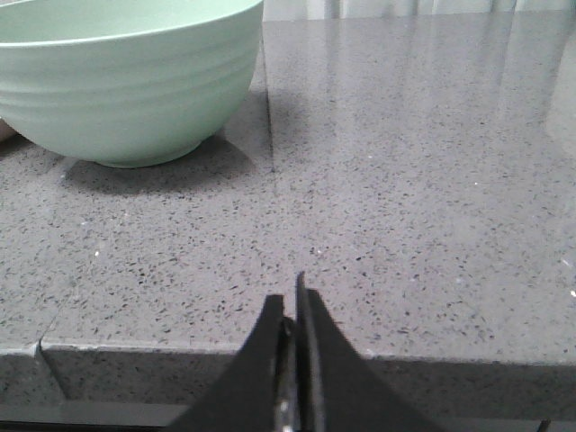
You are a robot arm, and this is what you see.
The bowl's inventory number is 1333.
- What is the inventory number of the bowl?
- The bowl's inventory number is 1333.
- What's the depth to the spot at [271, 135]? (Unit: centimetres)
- That's 34 cm.
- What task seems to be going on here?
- Possibly moving a bowl on a counter, but it's unclear.
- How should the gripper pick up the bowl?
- Grip it gently by the rim and lift it straight up so it stays level.
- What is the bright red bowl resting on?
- The bowl is pale green, on a speckled countertop.
